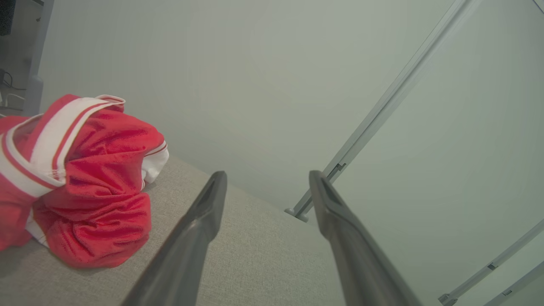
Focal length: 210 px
From the lens, the surface at <457, 228> is about 909 millimetres away.
From the lens, the surface at <92, 41> is about 562 millimetres away.
From the lens, the surface at <456, 124> is about 727 millimetres away.
From the lens, the surface at <104, 272> is about 187 millimetres away.
From the lens, the surface at <302, 26> is about 582 millimetres away.
From the lens, the surface at <298, 265> is about 346 millimetres away.
The distance from the camera to the surface at <473, 203> is 861 millimetres.
The surface at <456, 124> lies at a distance from the surface at <457, 228> of about 505 millimetres.
